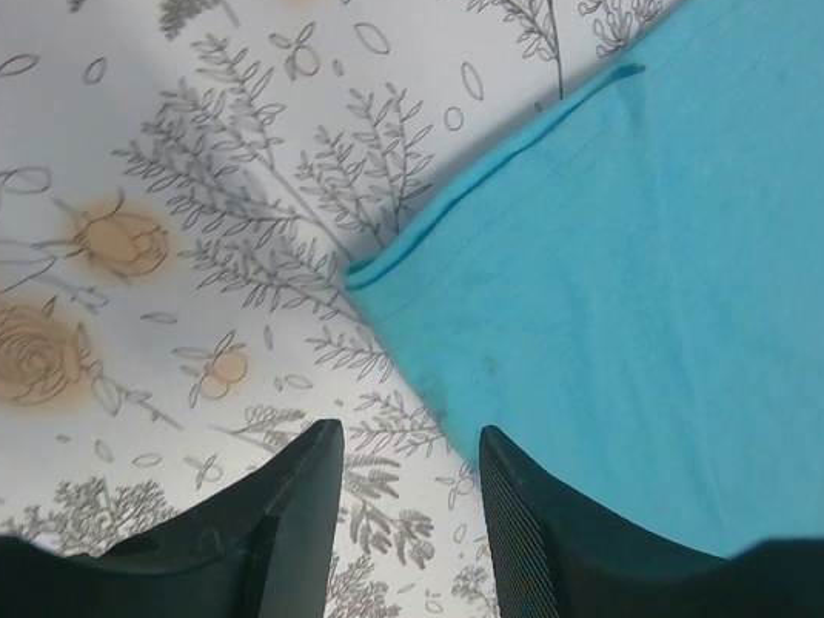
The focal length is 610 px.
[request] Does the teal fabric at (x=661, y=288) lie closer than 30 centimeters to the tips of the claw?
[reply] yes
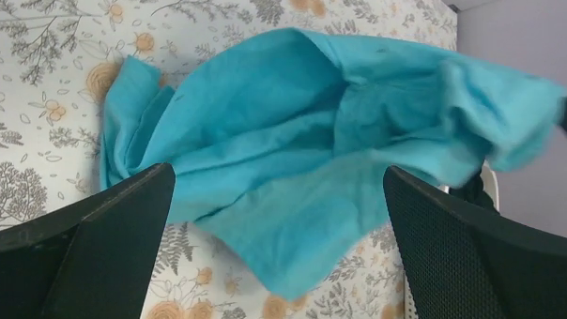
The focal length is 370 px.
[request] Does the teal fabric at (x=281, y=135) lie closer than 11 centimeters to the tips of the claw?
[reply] no
